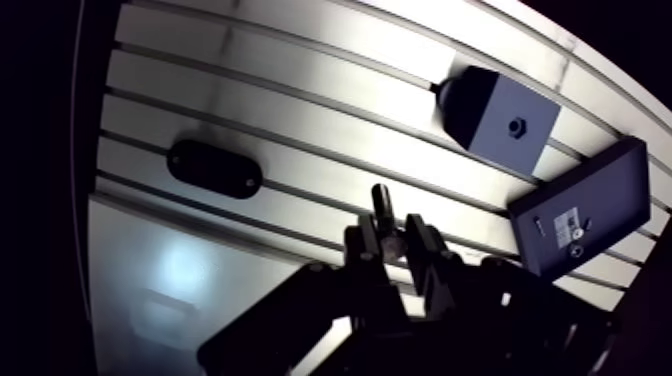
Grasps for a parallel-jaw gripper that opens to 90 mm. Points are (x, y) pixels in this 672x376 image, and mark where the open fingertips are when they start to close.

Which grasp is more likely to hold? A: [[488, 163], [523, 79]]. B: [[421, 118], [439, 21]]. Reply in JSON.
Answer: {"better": "A", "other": "misses"}

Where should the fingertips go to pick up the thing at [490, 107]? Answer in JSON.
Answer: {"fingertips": [[481, 159], [521, 78]]}

